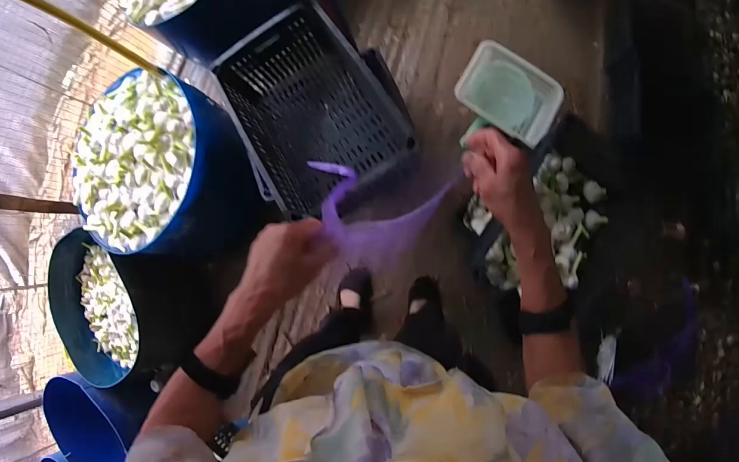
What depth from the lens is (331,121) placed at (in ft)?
2.963

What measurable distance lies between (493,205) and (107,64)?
3138mm

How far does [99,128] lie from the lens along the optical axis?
3.032 feet

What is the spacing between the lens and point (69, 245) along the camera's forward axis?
1.131 metres

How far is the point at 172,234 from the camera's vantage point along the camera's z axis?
90.6 cm

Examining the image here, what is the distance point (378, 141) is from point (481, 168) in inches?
20.89

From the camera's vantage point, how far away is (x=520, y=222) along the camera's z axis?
1.186 feet

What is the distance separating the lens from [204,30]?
1056mm

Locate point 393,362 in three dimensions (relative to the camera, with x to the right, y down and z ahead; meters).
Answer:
(0.023, 0.117, 0.311)

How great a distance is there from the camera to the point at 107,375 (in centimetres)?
110.7

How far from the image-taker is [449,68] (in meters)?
1.219

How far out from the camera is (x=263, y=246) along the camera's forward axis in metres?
0.364

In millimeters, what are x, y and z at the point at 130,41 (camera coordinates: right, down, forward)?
(-1840, -1452, 2112)

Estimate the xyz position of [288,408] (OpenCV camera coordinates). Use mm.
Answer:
(-63, 149, 274)

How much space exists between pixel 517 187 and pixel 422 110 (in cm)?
94.0
